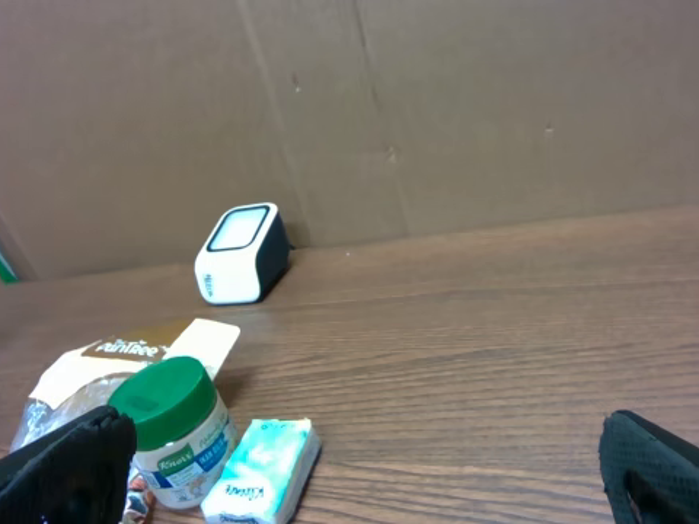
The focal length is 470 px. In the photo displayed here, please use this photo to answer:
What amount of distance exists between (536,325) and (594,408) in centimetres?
10.6

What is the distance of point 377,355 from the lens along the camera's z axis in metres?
0.429

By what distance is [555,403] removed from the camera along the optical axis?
323 millimetres

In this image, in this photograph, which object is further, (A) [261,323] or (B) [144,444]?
(A) [261,323]

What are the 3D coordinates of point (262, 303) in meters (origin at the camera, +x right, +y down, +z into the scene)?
(-0.105, 0.051, 0.586)

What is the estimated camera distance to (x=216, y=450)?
321 mm

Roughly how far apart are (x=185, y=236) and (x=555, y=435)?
64.9cm

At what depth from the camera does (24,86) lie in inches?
29.48

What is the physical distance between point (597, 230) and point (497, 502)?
0.371m

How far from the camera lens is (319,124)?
62.0 cm

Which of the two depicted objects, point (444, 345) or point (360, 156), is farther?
point (360, 156)

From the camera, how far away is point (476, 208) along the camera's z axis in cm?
60.8

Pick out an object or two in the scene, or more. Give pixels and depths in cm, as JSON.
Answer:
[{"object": "cardboard wall", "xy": [571, 101], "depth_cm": 51.5}]

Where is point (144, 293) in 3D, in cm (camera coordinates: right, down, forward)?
(-30.4, 4.7, 72.2)

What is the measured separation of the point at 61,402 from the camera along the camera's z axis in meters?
0.366

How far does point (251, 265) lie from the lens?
1.865 ft

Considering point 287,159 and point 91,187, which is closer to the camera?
point 287,159

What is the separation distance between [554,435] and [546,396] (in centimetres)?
3.6
